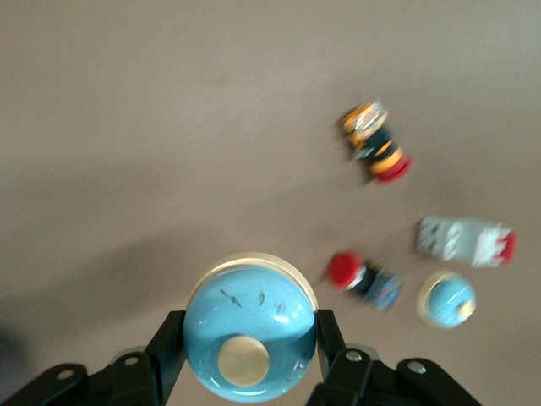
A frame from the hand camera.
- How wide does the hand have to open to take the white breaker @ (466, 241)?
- about 2.0 in
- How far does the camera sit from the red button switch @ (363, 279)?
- about 13.3 in
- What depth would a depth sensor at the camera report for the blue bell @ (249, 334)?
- about 4.9 in
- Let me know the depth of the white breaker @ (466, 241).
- about 13.6 in
